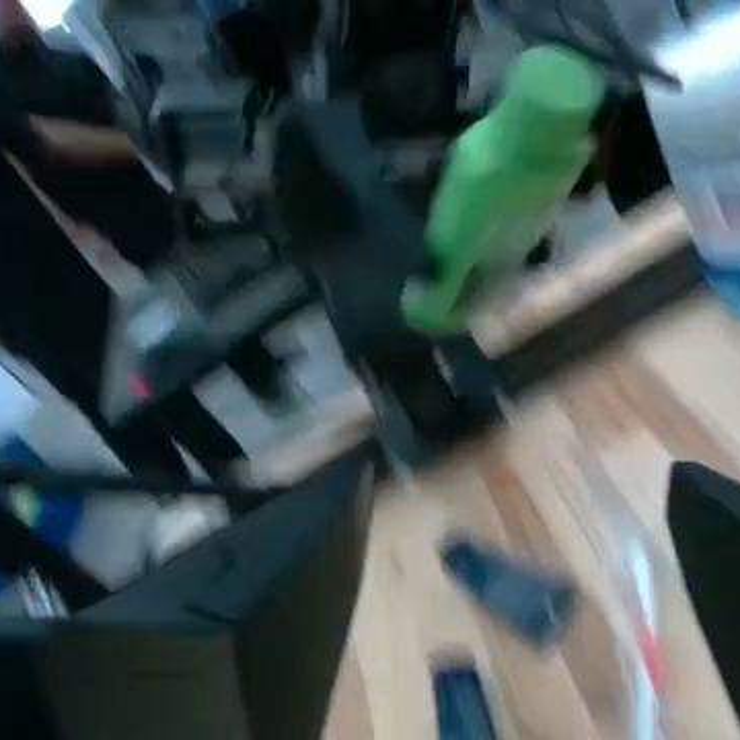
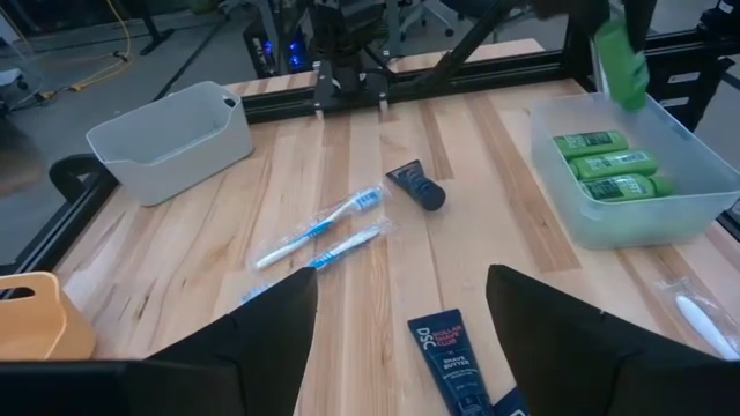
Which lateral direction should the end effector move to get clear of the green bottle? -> left
